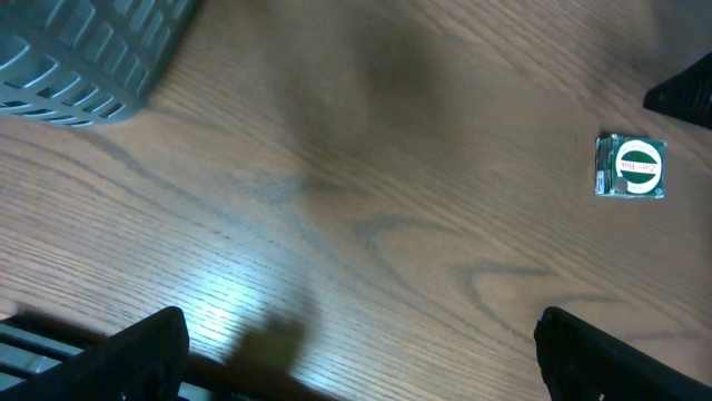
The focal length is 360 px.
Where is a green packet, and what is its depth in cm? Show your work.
Pixel: (629, 155)
Endpoints: (629, 197), (631, 137)
Apparent size = sqrt((631 - 629)^2 + (197 - 137)^2) = 60 px
True size ≈ 6.3 cm
Distance = focal length * true size / apparent size = 360 * 6.3 / 60 = 37.8 cm
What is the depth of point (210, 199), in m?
0.321
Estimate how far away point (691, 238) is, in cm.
40.6
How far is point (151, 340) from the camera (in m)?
0.080
